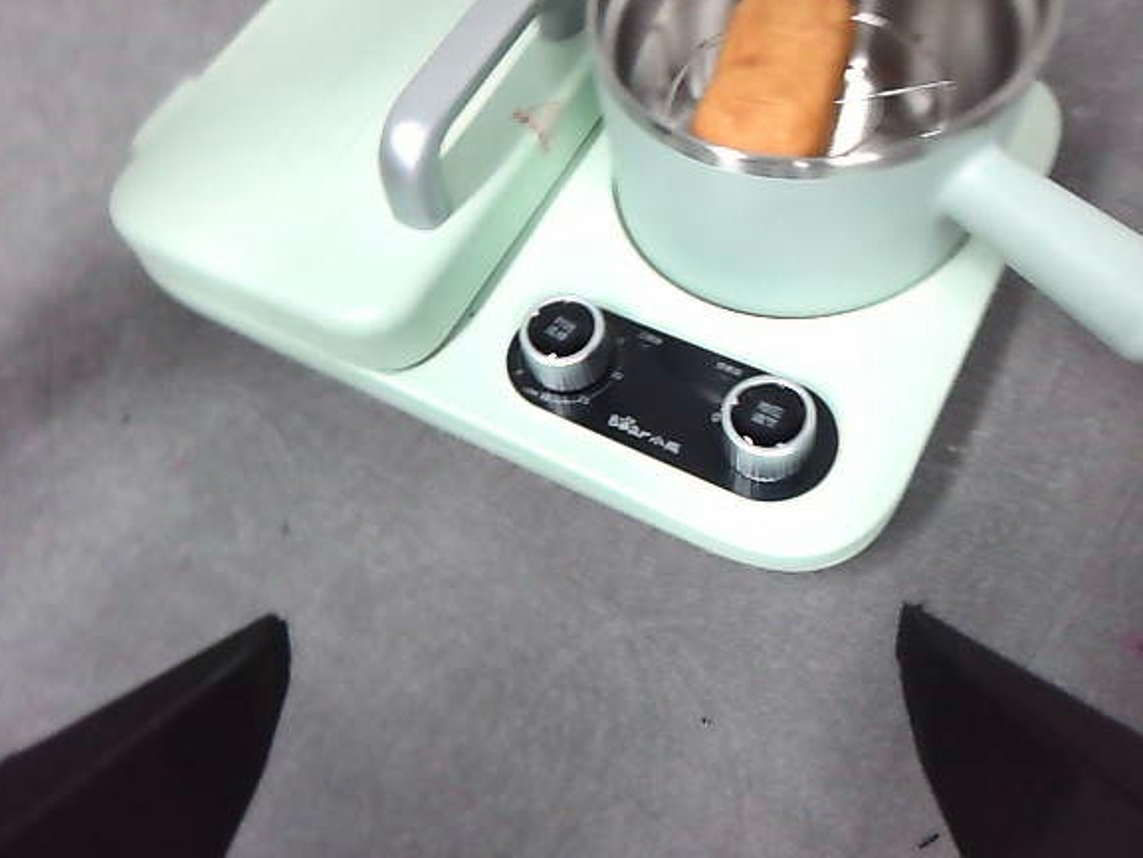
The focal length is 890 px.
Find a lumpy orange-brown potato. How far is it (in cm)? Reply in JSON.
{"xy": [767, 104], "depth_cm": 29.4}
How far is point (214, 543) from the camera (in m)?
0.403
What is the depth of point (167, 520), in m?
0.413
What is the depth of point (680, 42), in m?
0.334
